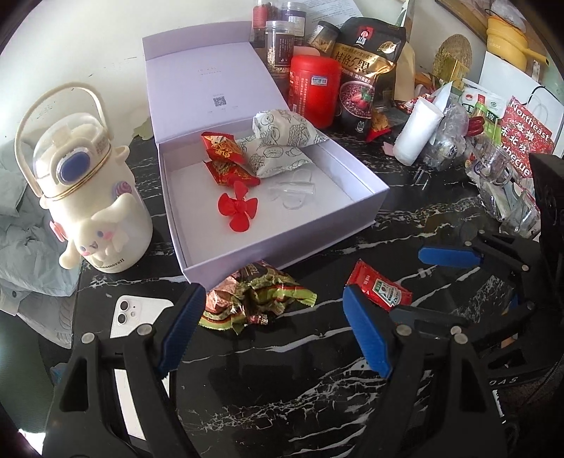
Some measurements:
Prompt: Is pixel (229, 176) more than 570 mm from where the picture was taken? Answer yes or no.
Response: no

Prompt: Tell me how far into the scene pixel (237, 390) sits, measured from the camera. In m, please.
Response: 0.14 m

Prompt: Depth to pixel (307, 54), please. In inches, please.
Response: 14 in

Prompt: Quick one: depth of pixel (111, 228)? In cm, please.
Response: 14 cm

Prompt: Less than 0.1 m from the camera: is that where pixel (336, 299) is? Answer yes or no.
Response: no

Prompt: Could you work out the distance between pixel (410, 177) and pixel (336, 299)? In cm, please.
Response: 28 cm

